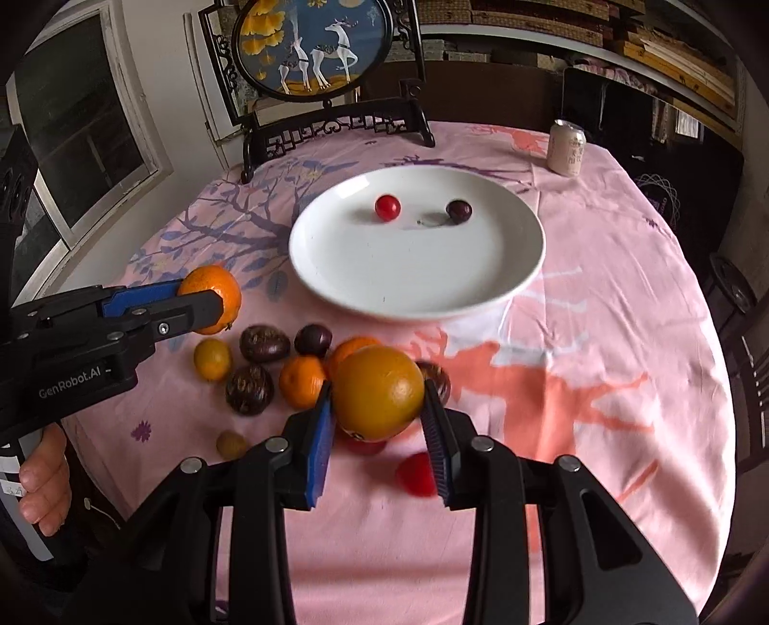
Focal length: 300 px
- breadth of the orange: 3.4 centimeters
